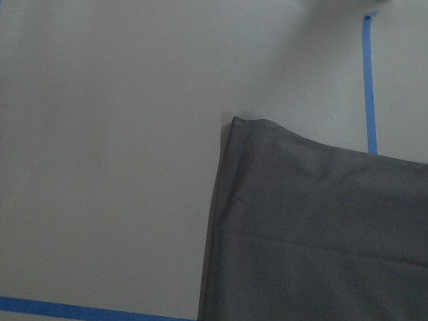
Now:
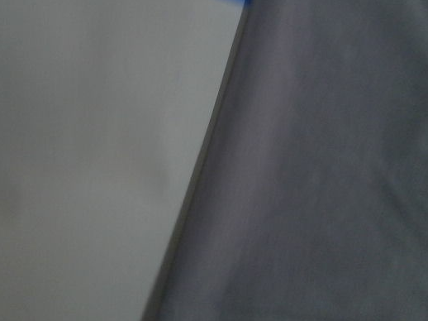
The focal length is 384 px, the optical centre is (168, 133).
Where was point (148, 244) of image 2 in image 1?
out of view
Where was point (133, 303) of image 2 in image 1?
out of view
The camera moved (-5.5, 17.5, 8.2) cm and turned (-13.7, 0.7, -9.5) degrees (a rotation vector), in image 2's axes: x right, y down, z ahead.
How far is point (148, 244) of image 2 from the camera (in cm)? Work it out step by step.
Match in image 1: out of view, so can't triangulate
Estimated depth ≈ 23.7 cm
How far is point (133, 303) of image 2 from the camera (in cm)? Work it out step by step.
Match in image 1: out of view, so can't triangulate
Estimated depth ≈ 23.2 cm
